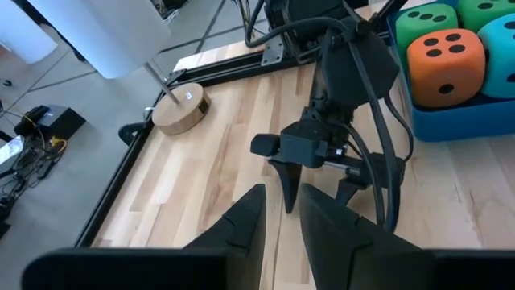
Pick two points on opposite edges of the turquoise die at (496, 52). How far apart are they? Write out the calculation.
Actual span ≈ 9.8 cm
Edges: (496, 19), (496, 97)
Span in the image = 97 − 19 = 78 px
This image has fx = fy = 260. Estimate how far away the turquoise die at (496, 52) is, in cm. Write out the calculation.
Distance from the camera = focal length × actual span / span in the image = 260 × 9.8 / 78 = 32.7 cm
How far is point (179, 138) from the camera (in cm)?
57.4
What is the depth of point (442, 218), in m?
0.295
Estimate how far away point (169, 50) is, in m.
3.448
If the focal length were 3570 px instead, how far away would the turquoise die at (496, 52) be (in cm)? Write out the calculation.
Distance from the camera = focal length × actual span / span in the image = 3570 × 9.8 / 78 = 448.5 cm
